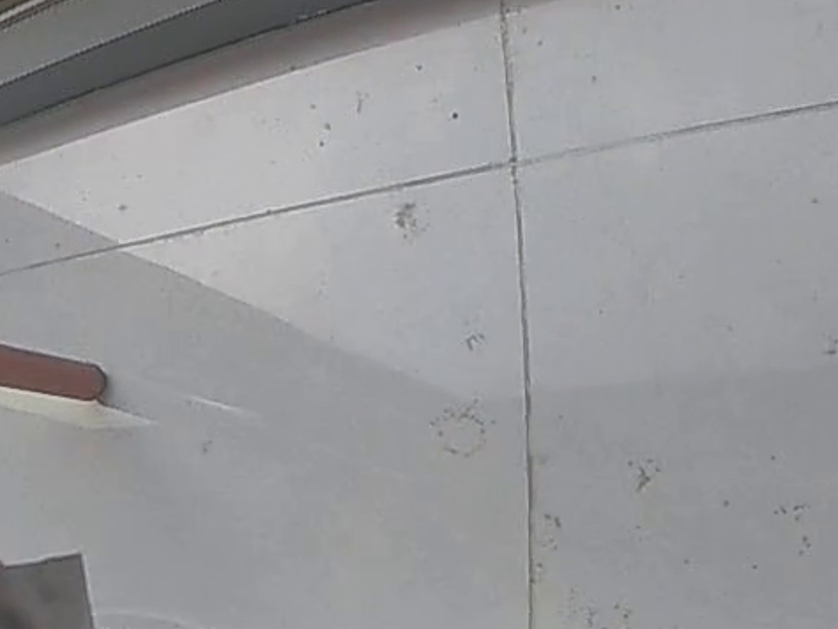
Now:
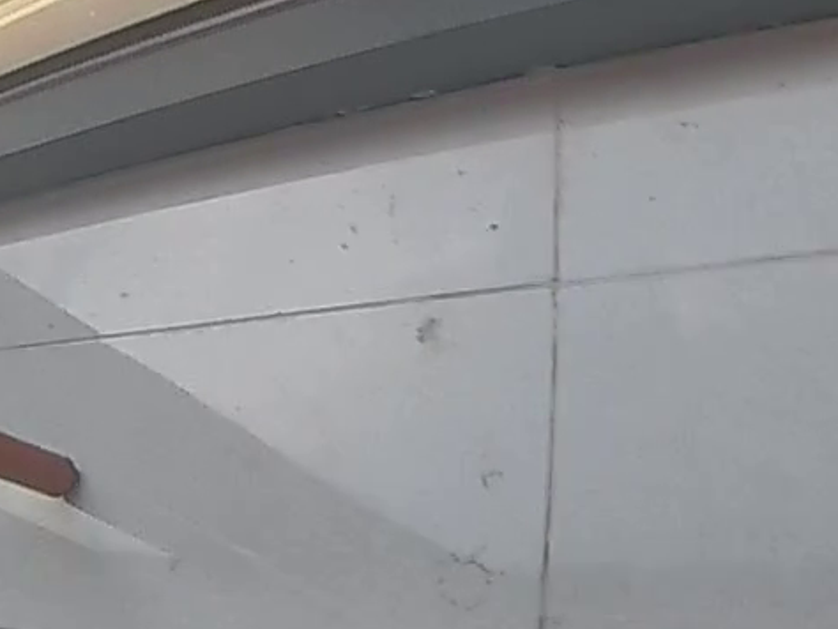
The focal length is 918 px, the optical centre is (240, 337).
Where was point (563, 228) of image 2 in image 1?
[516, 112]
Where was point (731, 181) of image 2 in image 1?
[663, 57]
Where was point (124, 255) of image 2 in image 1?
[116, 170]
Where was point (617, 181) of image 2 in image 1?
[561, 64]
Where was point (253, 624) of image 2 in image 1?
[284, 490]
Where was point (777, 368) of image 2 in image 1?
[713, 225]
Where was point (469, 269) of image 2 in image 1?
[436, 156]
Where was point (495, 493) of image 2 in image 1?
[479, 355]
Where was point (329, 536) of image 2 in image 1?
[340, 406]
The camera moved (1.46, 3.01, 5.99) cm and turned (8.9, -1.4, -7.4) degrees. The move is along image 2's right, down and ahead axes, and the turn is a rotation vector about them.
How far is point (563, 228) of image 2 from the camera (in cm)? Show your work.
In image 1: (516, 112)
Lens distortion: too large to triangulate
Depth by eye ≈ 47.2 cm
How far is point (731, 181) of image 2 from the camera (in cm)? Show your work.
In image 1: (663, 57)
Lens distortion: too large to triangulate
Depth by eye ≈ 42.8 cm
